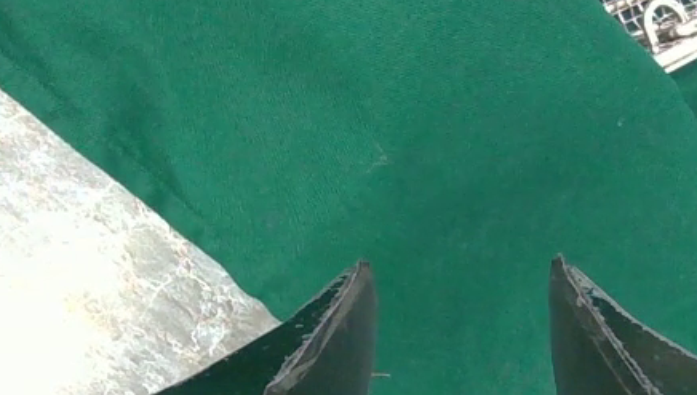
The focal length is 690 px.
distance from camera to the surface at <208, 61>?
A. 140 mm
B. 231 mm
B
Checking: how far is the surface at <8, 330> from my camera right now?
A. 390 mm
B. 230 mm
B
Which has more distance from the camera: the surface at <429, 40> or the surface at <362, 171>?
A. the surface at <429, 40>
B. the surface at <362, 171>
B
So how far away from us is the surface at <109, 333> in this picture?
A. 236 mm
B. 110 mm
C. 51 mm
A
Length of the straight line joining the surface at <429, 40> and the surface at <109, 333>?
A. 75 mm
B. 138 mm
C. 40 mm
D. 255 mm
B
What's the distance between the surface at <8, 330> and the surface at <254, 141>?
A. 93 mm
B. 901 mm
C. 199 mm
D. 423 mm
A
Given 200 mm, is the surface at <254, 141> nearer the camera than that?
A. Yes
B. No
B
